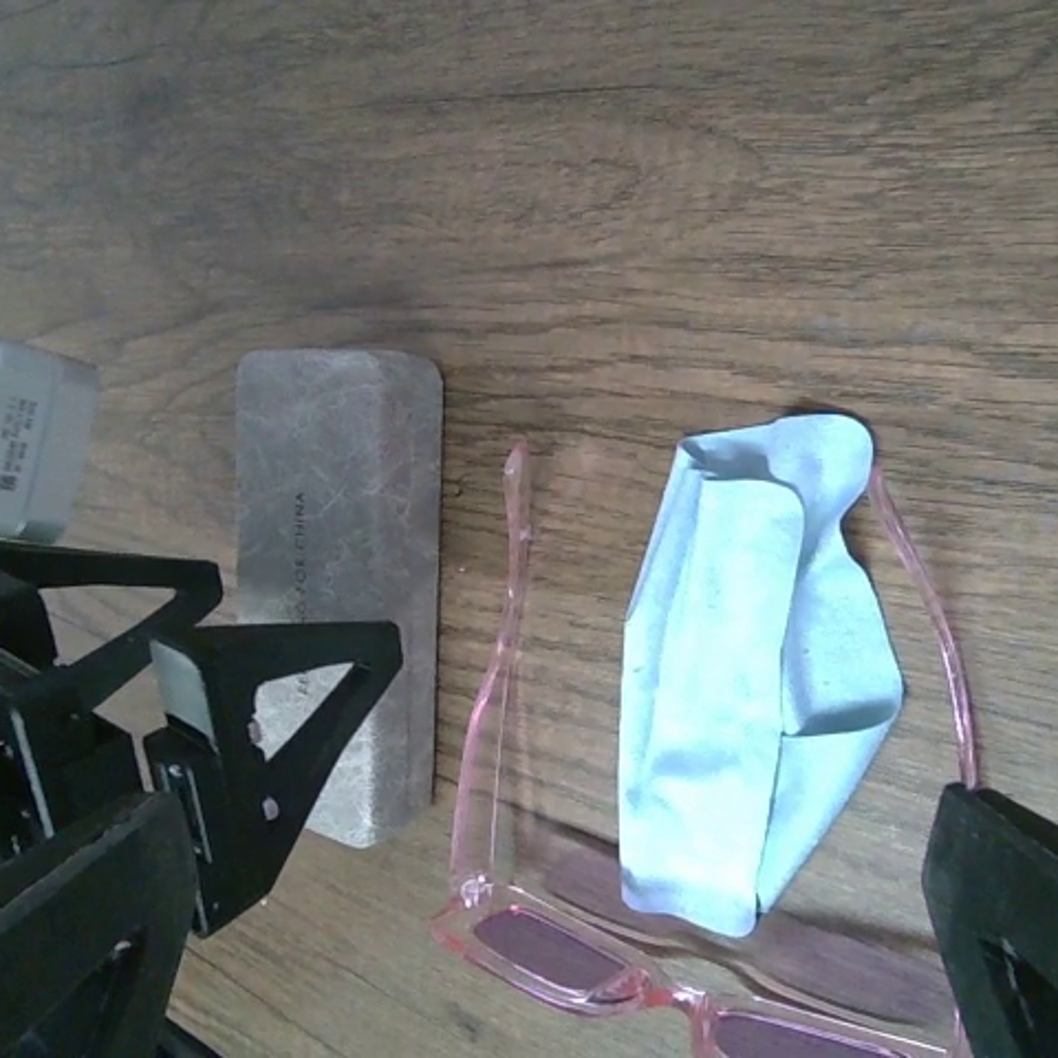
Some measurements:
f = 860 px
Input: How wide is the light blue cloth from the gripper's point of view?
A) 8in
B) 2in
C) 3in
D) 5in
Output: C) 3in
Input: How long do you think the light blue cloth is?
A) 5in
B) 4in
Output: A) 5in
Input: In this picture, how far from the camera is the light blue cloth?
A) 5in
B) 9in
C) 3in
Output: B) 9in
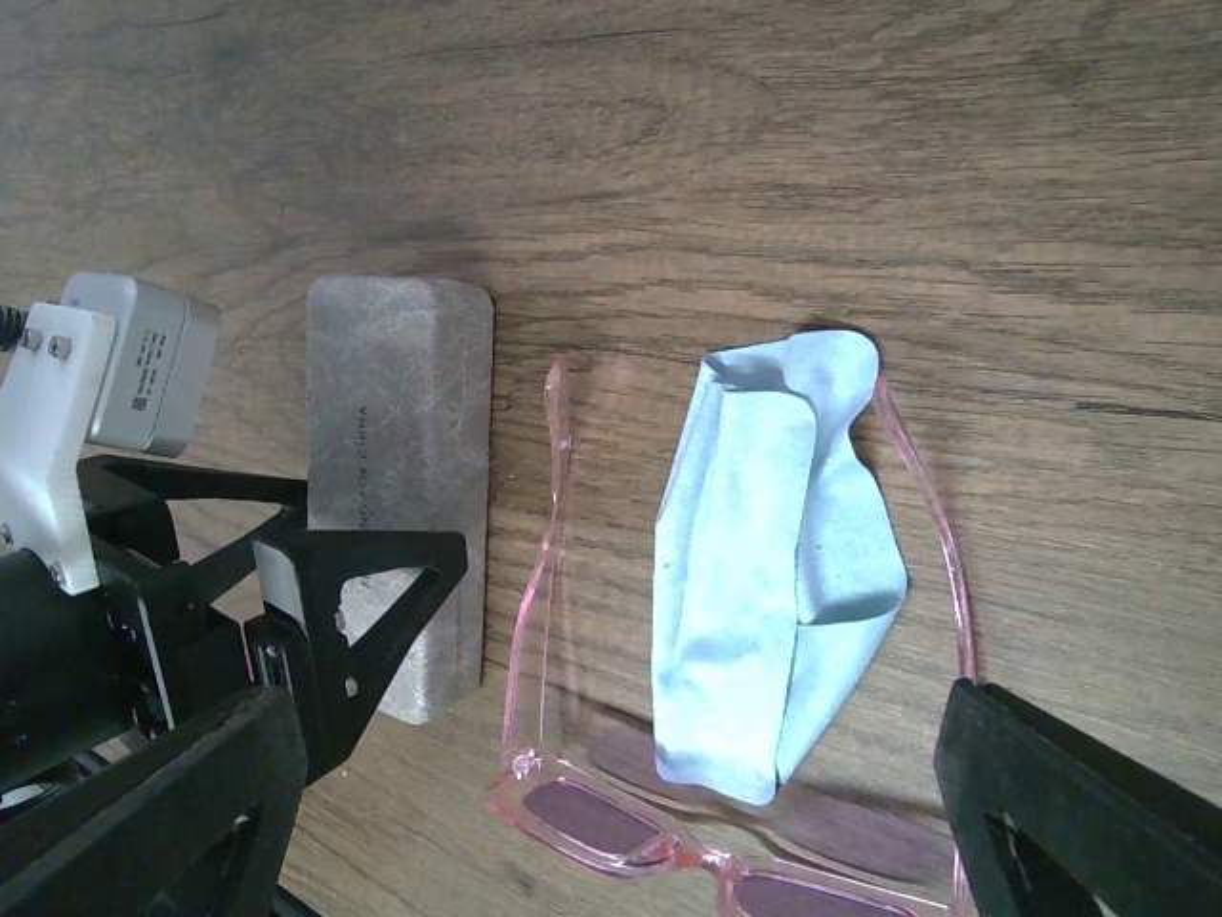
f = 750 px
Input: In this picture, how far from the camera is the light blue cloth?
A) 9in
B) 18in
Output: A) 9in
